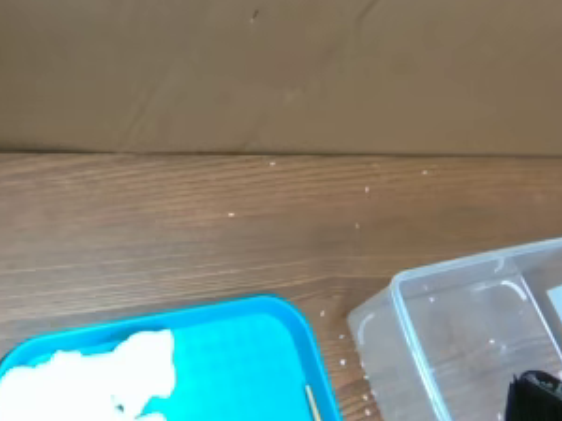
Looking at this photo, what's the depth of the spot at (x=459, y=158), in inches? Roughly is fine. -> Around 35 in.
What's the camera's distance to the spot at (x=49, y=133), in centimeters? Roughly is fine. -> Around 55 cm.
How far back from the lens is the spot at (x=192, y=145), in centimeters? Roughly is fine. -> Around 64 cm.
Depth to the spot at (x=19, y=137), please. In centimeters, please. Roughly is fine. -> Around 54 cm.
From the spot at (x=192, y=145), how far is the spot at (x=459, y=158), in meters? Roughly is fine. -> Around 0.42 m.
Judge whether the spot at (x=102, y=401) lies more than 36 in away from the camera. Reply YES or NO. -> NO.
